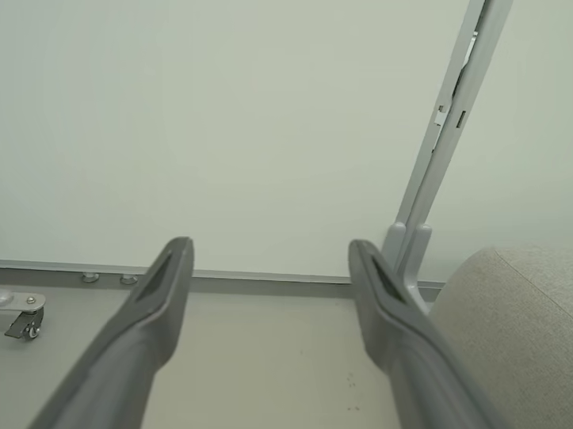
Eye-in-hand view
I'm wondering how far the spot at pixel 109,219 is from the spot at pixel 346,168. (Unit: inches) Roughly is fine. Say it as you would aloud.
nineteen inches
What distance separates the spot at pixel 109,219 from the camera? (Unit: inches) Roughly is fine. Say it as you would aloud.
thirty inches
Of the spot at pixel 116,180 and the spot at pixel 529,205, which sits deeper in the scene?
the spot at pixel 529,205
Give me the depth of the spot at pixel 190,389. (Unit: inches) Roughly is fine. Say it as you would aloud.
twenty-six inches
Depth of the spot at pixel 213,391 from the viewer? (Unit: inches) Roughly is fine. Say it as you would aloud.
twenty-six inches
How far away does the spot at pixel 559,180 sit from the point where this was shot? (Unit: inches) Roughly is fine. Say it as you would aloud.
thirty-six inches
Give me the range from the camera to the spot at pixel 346,168. (Unit: inches) Roughly is fine. Say it as you would aloud.
thirty-two inches
